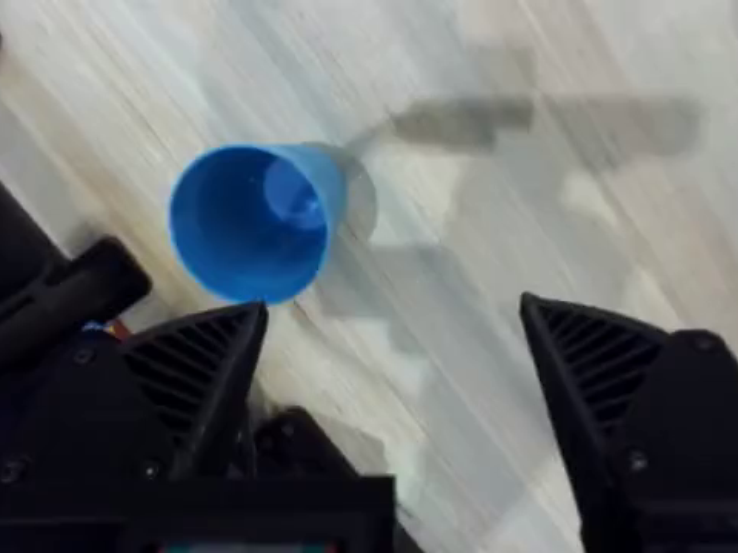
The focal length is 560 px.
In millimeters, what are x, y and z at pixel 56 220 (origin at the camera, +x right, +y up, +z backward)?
(-213, 38, -389)

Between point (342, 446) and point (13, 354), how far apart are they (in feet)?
0.718

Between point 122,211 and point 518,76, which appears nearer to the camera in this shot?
point 518,76

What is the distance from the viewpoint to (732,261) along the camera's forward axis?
338 millimetres

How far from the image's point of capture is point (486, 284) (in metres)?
0.362

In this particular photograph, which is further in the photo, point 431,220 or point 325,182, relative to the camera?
point 431,220

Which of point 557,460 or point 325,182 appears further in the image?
point 557,460

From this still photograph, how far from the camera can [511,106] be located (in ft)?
1.078

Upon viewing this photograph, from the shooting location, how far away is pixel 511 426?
390 millimetres

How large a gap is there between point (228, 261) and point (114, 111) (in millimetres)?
142

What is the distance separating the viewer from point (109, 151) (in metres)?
0.368

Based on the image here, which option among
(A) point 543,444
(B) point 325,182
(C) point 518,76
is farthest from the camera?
(A) point 543,444

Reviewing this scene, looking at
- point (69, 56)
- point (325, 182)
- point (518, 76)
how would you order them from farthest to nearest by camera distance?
point (69, 56)
point (518, 76)
point (325, 182)

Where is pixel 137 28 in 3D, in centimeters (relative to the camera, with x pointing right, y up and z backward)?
(-14.0, 15.1, -34.3)

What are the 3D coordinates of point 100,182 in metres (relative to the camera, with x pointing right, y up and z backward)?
(-0.177, 0.063, -0.376)

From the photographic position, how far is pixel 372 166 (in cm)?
34.9

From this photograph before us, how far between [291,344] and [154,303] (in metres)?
0.100

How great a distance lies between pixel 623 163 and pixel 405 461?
251mm

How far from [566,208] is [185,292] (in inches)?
10.16

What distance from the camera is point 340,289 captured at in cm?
37.6

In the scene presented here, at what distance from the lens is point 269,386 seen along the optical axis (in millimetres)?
406

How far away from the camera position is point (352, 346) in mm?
388

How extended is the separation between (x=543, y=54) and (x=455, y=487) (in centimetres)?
30.0
